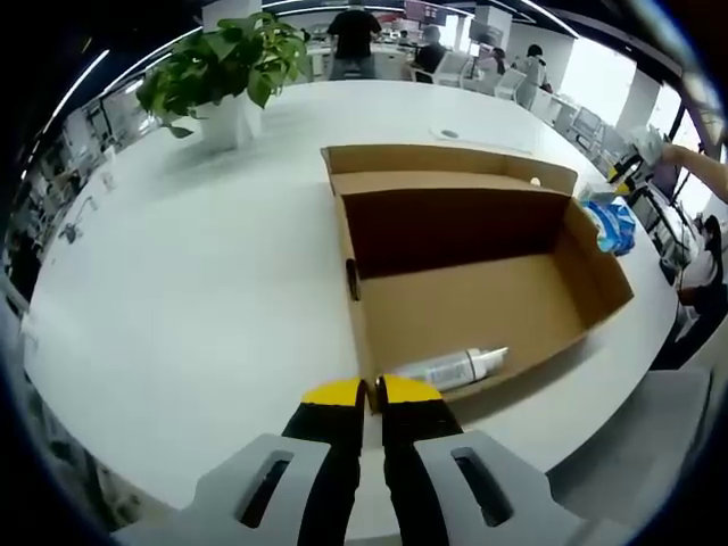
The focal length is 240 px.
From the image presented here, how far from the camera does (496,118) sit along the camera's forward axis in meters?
0.593

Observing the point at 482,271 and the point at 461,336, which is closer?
the point at 461,336

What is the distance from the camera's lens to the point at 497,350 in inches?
7.08

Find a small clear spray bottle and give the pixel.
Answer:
(449, 367)

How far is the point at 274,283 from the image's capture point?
0.233 m

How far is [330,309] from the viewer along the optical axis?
221 millimetres

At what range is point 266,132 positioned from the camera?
440 millimetres

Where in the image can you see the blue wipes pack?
(614, 222)

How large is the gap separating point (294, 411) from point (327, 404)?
117mm

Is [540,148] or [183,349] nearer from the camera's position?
[183,349]

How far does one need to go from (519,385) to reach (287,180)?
39.7 centimetres

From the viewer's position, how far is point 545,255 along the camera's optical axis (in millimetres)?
272

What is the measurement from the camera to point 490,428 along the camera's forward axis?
16.1 cm

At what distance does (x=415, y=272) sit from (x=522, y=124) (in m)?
0.815

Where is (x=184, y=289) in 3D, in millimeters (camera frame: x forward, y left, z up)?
(221, 223, -22)

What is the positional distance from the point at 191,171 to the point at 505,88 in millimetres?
3319

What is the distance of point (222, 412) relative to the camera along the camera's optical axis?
0.157m

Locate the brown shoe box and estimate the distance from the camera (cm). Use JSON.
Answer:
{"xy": [478, 284], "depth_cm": 24.1}

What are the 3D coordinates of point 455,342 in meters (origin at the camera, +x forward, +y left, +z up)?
(0.205, -0.076, -0.066)

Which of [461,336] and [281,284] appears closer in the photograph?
[461,336]

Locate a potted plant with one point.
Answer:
[228, 74]
